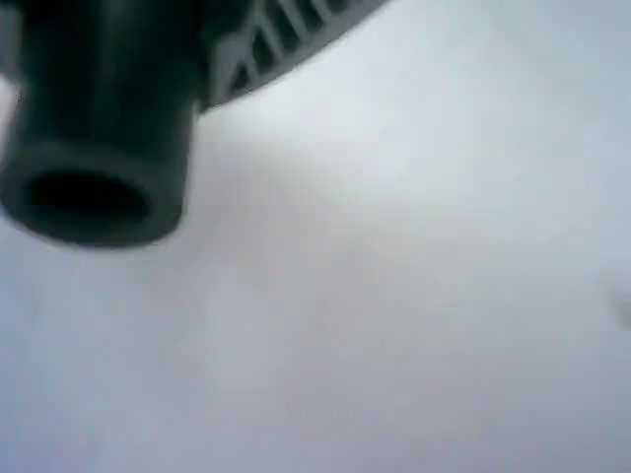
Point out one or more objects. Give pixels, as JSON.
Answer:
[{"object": "black sleeve", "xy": [93, 149]}]

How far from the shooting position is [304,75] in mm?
127

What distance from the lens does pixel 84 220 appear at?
0.063 m

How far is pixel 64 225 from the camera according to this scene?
0.206 ft

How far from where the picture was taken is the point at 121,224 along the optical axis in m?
0.063
